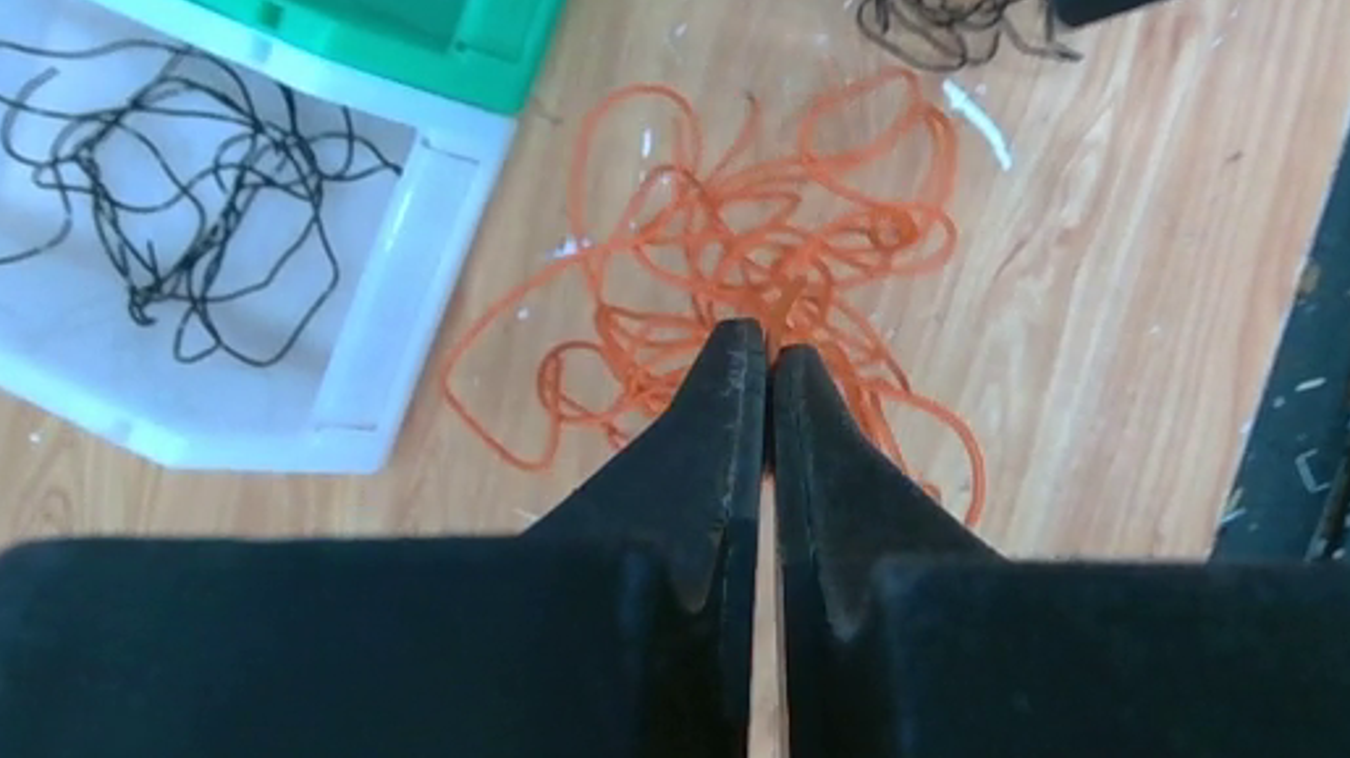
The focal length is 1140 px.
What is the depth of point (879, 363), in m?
0.369
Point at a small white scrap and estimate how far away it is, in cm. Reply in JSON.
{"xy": [965, 108], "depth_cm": 36.1}
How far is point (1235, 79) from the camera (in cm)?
35.3
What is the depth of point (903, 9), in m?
0.360
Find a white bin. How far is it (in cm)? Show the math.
Pixel: (24, 321)
Edge pixels: (27, 400), (185, 3)
Size in the image = √((185 − 27)² + (400 − 3)²) = 427 px
Physical size ≈ 11.9 cm
Depth = focal length × physical size / size in the image = 1140 × 11.9 / 427 = 31.8 cm
